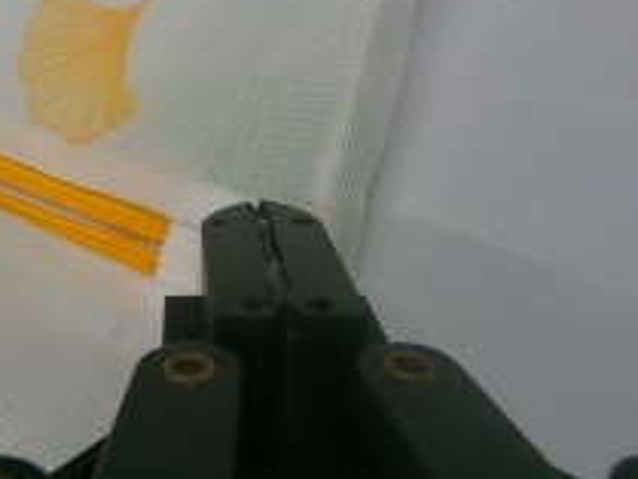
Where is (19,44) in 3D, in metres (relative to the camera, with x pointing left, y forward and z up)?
(0.074, 0.154, 0.049)

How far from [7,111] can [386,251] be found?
94 mm

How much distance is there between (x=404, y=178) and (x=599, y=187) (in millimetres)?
27

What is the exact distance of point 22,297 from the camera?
0.114 metres

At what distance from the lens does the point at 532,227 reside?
103mm

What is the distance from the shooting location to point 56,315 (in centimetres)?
10.8

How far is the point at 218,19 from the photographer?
0.446 ft

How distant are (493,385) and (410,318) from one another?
1.4 cm

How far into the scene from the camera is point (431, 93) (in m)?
0.115

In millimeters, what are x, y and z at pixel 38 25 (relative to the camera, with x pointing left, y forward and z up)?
(69, 154, 53)

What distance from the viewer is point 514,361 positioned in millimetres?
98

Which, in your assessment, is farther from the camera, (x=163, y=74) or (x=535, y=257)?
(x=163, y=74)

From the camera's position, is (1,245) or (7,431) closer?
(7,431)

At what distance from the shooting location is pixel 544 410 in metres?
0.095

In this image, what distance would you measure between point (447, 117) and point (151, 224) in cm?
5.2

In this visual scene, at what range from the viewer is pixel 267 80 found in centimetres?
11.1

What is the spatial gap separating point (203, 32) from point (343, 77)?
4.3 cm

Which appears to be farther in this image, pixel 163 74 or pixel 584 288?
pixel 163 74

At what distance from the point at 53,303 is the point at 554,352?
0.257 feet

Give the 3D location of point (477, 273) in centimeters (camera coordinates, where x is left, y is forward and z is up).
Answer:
(-2.3, 10.3, -0.5)

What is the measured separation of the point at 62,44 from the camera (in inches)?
5.82
